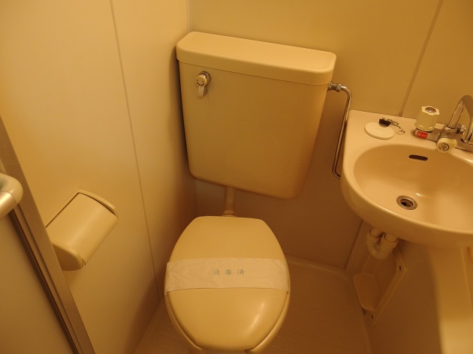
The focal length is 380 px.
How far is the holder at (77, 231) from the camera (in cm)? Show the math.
Opposite edges: (111, 204), (62, 270)
Real size ≈ 17.6 cm
Size in the image = sqrt((111 - 62)^2 + (270 - 204)^2) = 82 px
Depth = focal length * real size / size in the image = 380 * 17.6 / 82 = 81.6 cm
